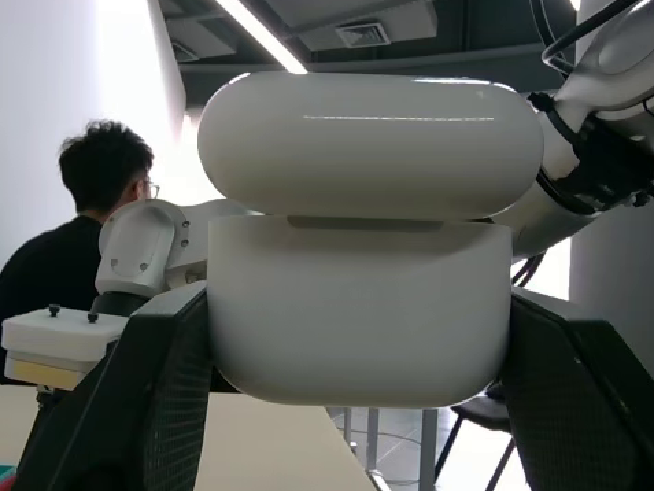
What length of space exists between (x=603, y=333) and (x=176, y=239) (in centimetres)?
27.0

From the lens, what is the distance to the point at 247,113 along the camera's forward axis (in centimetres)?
7.7

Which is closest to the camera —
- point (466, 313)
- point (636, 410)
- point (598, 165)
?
point (636, 410)

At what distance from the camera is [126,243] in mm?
309

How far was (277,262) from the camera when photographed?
0.09m

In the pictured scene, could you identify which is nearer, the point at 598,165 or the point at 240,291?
the point at 240,291

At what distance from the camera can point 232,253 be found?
0.09 metres

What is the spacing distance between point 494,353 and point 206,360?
4.7cm

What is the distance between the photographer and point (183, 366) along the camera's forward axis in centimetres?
7.5

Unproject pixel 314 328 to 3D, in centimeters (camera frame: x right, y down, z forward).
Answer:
(-0.2, 1.3, 8.6)

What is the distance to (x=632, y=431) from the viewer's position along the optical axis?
2.37 inches

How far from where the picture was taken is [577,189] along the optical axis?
0.28 m

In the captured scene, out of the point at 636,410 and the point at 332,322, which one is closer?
the point at 636,410

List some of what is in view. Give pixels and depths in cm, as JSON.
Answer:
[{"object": "white case", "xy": [366, 229], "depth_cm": 8.8}]

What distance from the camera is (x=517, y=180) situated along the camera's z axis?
3.08 inches

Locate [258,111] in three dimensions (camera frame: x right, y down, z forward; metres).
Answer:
(-0.010, -0.019, 0.077)
